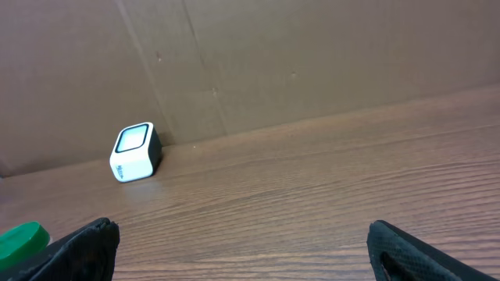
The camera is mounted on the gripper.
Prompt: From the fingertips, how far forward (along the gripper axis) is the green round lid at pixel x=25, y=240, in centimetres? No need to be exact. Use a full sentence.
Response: The remaining forward travel before the fingers are even with the green round lid at pixel x=25, y=240 is 16 centimetres.

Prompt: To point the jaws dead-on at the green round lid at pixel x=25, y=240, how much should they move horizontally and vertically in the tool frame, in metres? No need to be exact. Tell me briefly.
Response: The gripper should go 0.28 metres left and 0.17 metres down.

